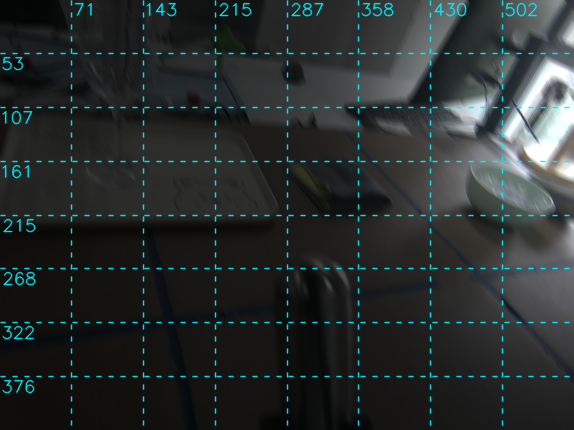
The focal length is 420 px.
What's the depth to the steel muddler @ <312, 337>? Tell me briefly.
Somewhere near 12.0 cm.

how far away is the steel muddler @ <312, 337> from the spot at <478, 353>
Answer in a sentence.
That's roughly 37.8 cm.

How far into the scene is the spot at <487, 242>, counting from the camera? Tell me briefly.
Looks like 61.2 cm.

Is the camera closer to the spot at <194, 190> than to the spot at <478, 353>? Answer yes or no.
No

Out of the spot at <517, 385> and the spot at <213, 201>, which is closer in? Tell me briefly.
The spot at <517, 385>, I think.

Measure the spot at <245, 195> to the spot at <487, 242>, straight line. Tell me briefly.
Straight line: 36.1 cm.

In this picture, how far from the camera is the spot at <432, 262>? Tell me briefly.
Approximately 53.6 cm.

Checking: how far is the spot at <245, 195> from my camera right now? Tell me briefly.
Close to 54.5 cm.

